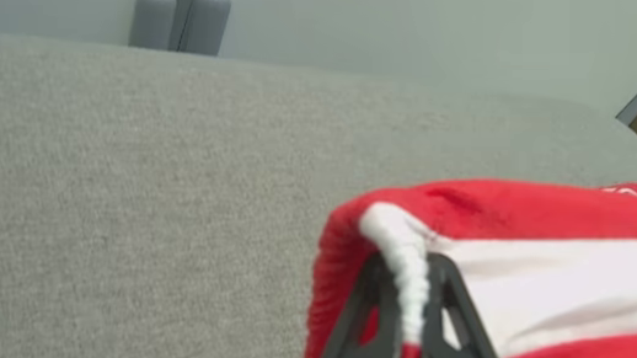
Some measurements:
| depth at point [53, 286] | 233 mm |
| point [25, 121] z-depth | 286 mm |
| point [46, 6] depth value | 596 mm |
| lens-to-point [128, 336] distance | 229 mm |
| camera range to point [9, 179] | 260 mm |
